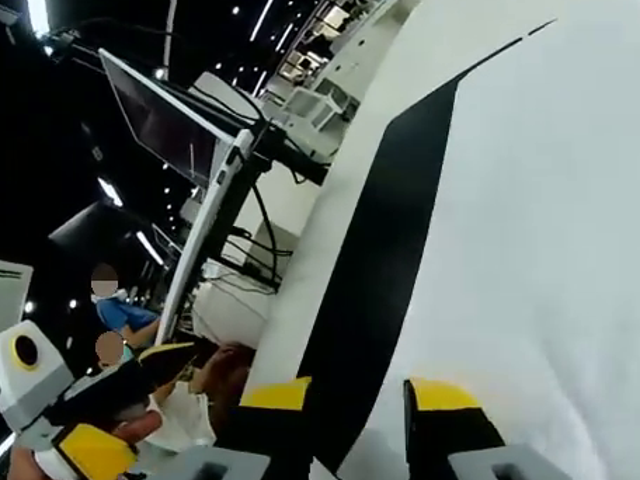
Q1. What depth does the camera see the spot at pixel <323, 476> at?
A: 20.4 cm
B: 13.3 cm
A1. B: 13.3 cm

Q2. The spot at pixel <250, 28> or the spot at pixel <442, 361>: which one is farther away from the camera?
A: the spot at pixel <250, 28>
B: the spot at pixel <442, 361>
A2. A: the spot at pixel <250, 28>

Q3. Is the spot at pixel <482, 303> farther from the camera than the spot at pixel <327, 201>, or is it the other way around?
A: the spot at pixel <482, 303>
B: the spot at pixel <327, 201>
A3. B: the spot at pixel <327, 201>

